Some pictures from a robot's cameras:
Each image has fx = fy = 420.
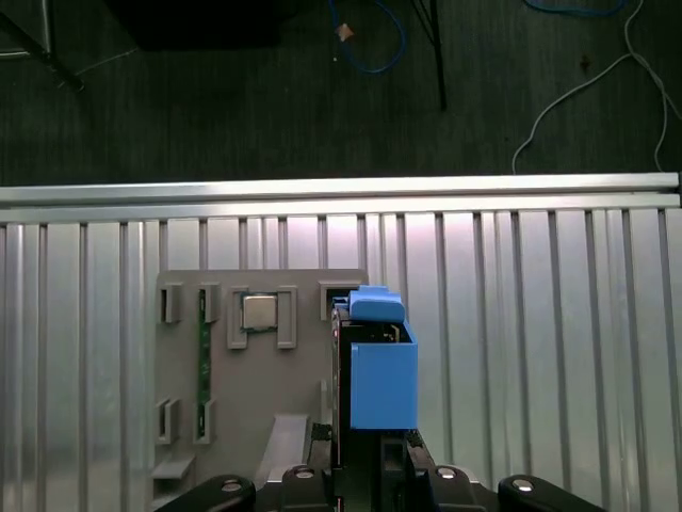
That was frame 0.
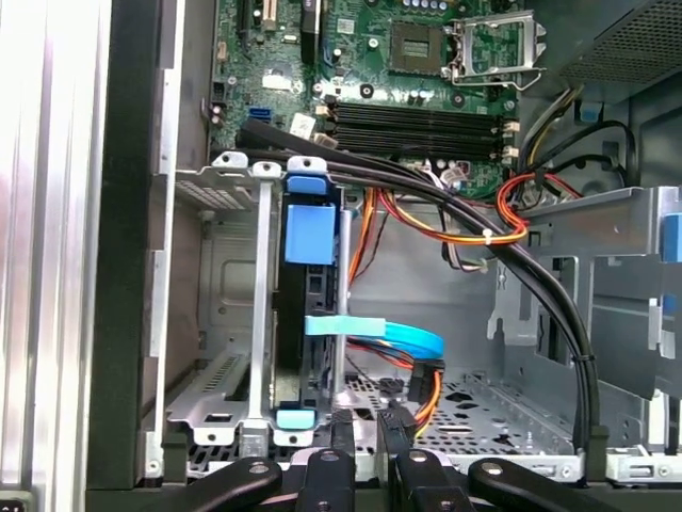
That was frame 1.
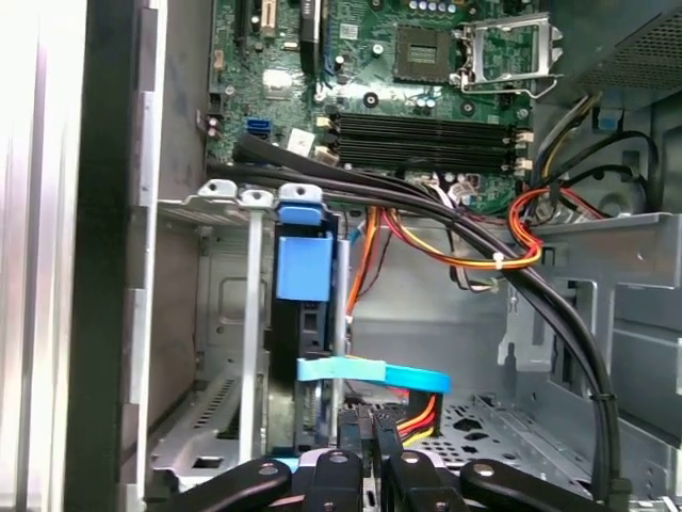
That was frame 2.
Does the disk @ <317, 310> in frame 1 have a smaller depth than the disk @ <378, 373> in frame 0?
No
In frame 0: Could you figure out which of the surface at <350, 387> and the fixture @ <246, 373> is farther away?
The fixture @ <246, 373>
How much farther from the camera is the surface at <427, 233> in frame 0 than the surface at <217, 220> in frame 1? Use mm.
87 mm
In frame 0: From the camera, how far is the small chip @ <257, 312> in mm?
398 mm
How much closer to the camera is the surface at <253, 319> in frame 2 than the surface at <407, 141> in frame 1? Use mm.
153 mm
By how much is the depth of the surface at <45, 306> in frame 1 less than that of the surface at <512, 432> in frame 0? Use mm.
88 mm
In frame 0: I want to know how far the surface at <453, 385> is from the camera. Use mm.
419 mm
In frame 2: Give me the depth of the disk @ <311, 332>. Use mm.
182 mm
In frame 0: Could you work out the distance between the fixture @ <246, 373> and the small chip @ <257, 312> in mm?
62 mm
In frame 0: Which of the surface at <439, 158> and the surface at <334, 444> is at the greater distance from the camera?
The surface at <439, 158>
